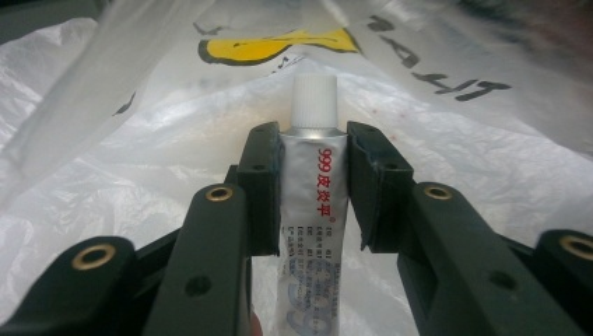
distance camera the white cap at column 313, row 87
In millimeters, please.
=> Approx. 106 mm
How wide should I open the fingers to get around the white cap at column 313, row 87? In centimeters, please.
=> Approx. 1.6 cm
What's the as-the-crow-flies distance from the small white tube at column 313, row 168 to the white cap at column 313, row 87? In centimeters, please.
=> Approx. 2.9 cm
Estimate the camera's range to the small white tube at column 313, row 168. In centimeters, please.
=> Approx. 10.0 cm
